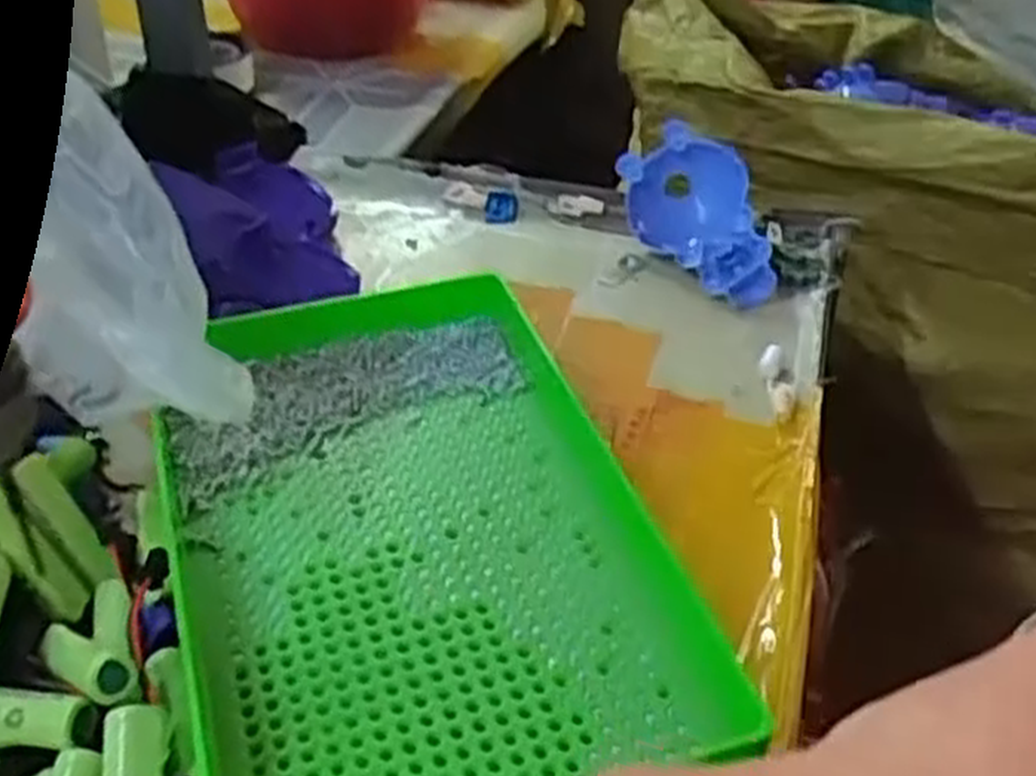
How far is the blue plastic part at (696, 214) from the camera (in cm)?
55.5
